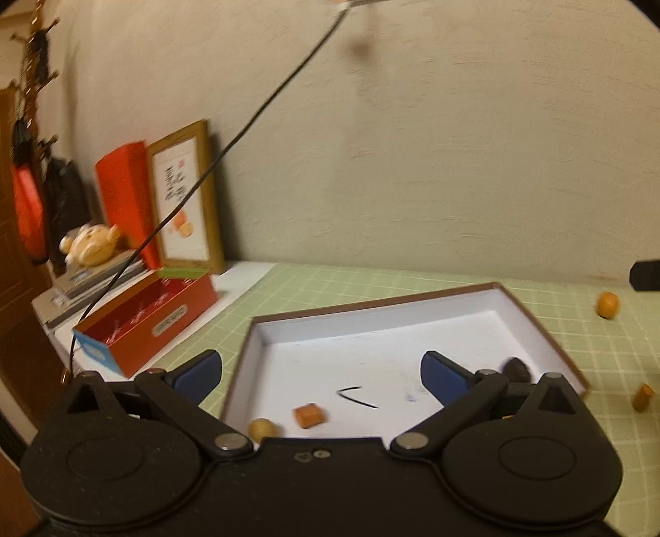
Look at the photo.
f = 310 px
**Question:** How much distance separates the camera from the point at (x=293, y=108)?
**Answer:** I'd estimate 0.508 meters.

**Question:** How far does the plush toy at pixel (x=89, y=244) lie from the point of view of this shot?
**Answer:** 0.677 meters from the camera.

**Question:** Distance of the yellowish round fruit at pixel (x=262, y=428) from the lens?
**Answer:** The camera is 0.249 meters from the yellowish round fruit at pixel (x=262, y=428).

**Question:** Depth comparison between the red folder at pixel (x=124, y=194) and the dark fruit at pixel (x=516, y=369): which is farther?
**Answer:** The red folder is the farther one.

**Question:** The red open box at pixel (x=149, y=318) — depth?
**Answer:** About 0.404 meters.

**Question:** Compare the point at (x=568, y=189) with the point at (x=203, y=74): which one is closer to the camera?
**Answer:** The point at (x=568, y=189) is closer.

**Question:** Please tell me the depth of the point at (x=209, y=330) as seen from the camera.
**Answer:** It's 0.452 meters away.

